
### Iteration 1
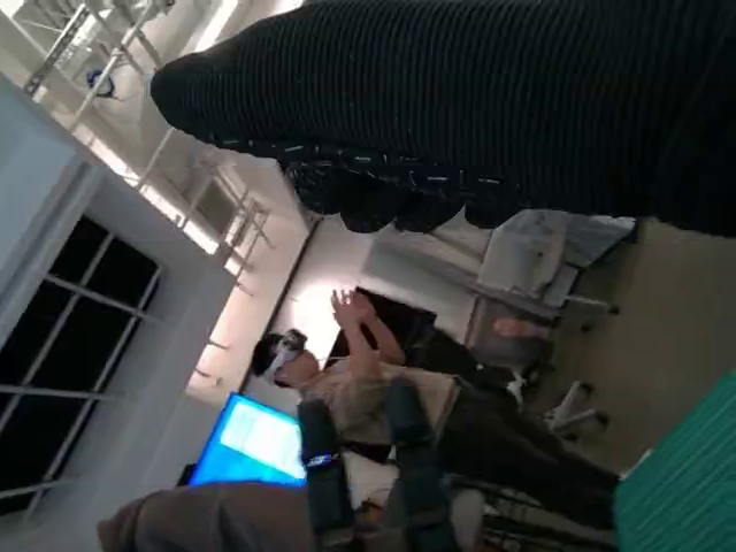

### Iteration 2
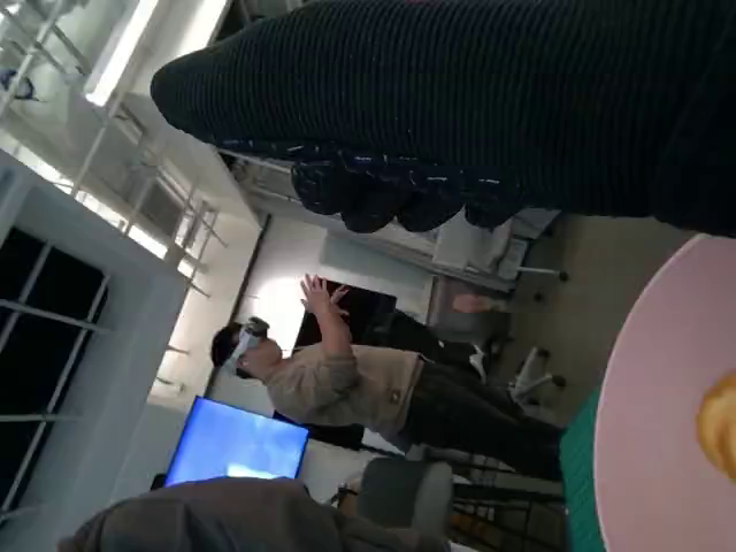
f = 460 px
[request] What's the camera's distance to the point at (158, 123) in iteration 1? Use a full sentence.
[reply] Relative to the camera, the point at (158, 123) in iteration 1 sits at a depth of 9.4 feet.
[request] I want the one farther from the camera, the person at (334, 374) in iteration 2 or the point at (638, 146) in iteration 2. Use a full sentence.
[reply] Of the pair the person at (334, 374) in iteration 2 and the point at (638, 146) in iteration 2, the one farther out is the person at (334, 374) in iteration 2.
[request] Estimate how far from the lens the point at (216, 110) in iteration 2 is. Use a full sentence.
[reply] The estimated depth of the point at (216, 110) in iteration 2 from the camera is 0.3 feet.
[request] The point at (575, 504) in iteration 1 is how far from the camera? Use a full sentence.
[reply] Judging by eye, the point at (575, 504) in iteration 1 is 5.2 feet from the camera.
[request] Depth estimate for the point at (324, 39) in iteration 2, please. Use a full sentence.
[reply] The depth of the point at (324, 39) in iteration 2 is 0.3 feet.
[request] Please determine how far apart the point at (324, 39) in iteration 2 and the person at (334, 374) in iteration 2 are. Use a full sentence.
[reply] Measured in 3D, the distance from the point at (324, 39) in iteration 2 to the person at (334, 374) in iteration 2 is 4.4 feet.
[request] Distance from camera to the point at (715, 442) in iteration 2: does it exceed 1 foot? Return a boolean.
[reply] false
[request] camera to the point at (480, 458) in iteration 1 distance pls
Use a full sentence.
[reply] The distance from the camera to the point at (480, 458) in iteration 1 is 5.2 feet.
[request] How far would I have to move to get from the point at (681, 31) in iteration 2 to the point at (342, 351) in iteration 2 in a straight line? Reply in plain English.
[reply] Straight-line distance, the point at (681, 31) in iteration 2 to the point at (342, 351) in iteration 2: 4.4 feet.
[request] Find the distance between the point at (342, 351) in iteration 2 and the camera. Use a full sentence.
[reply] The point at (342, 351) in iteration 2 is at a depth of 4.5 feet.
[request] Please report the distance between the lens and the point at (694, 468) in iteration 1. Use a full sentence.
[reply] The distance between the lens and the point at (694, 468) in iteration 1 is 1.3 feet.
